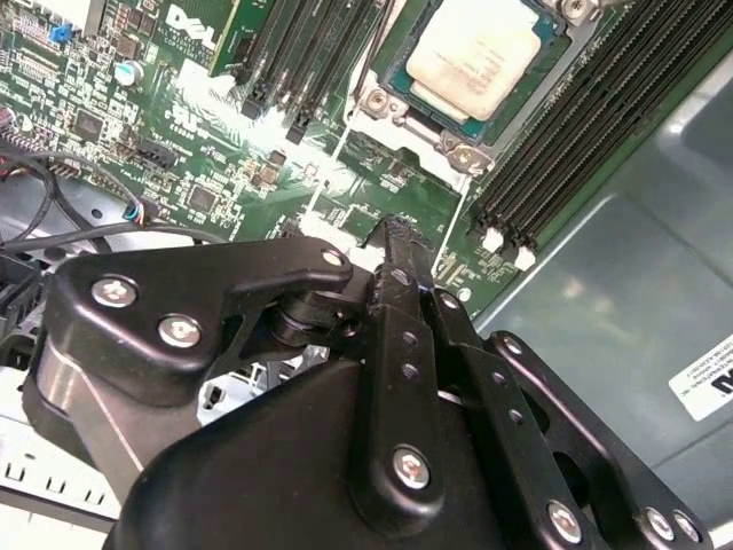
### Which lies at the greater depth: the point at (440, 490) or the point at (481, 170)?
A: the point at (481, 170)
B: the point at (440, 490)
A

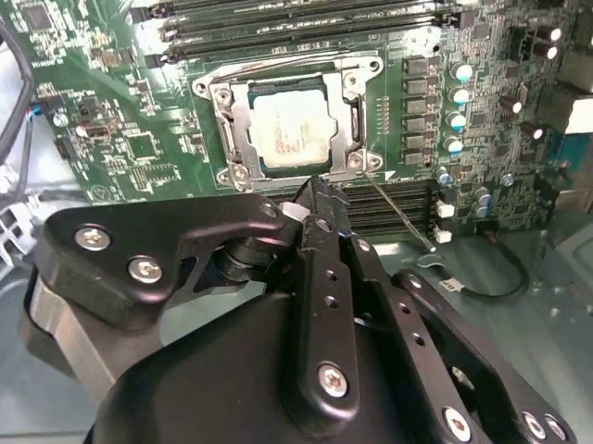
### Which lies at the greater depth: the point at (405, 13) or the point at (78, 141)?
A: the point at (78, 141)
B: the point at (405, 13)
A

